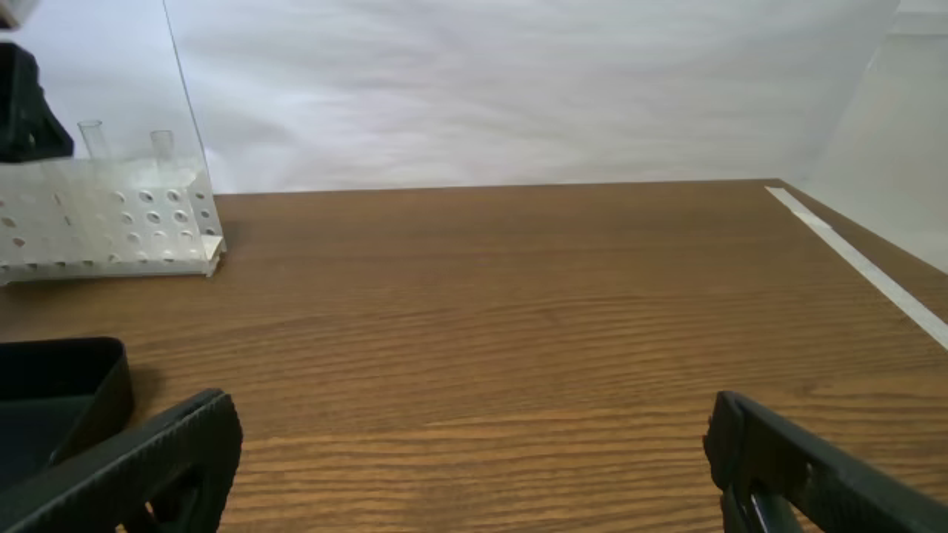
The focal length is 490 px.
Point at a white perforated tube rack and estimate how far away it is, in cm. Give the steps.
Pixel: (104, 216)
Opposite edges: (107, 158), (112, 273)
Apparent span = √((112 - 107)² + (273 - 158)²) = 115 px
Real span ≈ 10.2 cm
Distance = focal length · real span / apparent span = 490 · 10.2 / 115 = 43.5 cm
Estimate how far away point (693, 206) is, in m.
0.618
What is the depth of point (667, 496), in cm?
27.3
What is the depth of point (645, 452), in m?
0.298
